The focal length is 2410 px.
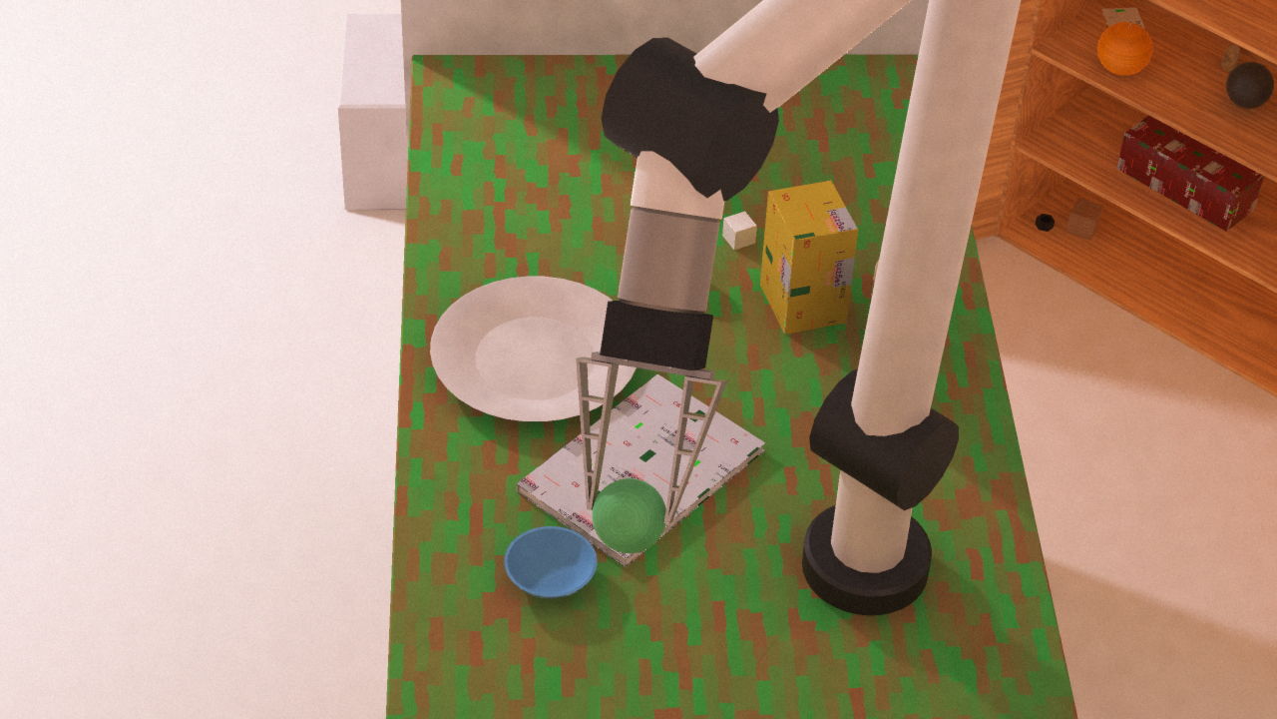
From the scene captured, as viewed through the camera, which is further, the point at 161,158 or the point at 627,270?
the point at 161,158

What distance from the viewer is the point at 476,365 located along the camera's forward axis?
7.995 feet

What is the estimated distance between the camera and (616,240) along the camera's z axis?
2587 millimetres

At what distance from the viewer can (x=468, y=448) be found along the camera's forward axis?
236.0 cm

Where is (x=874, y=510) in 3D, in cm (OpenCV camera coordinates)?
(21.1, 13.5, 215.7)

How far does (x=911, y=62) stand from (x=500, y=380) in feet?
2.345

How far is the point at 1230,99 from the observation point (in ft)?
11.335

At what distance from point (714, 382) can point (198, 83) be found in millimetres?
2411

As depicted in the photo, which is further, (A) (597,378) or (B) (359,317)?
(B) (359,317)

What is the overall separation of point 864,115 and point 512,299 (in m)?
0.513

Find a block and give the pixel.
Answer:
(739, 230)

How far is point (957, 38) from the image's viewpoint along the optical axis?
1.831 meters

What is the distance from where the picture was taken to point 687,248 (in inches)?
70.13

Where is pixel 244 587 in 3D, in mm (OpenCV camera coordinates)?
(-529, 306, 3246)

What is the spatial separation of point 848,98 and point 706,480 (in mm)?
639

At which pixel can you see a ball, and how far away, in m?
(629, 515), 1.798 m

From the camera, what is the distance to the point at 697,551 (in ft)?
7.460

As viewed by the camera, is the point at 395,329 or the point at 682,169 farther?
the point at 395,329

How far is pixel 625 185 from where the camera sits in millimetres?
2653
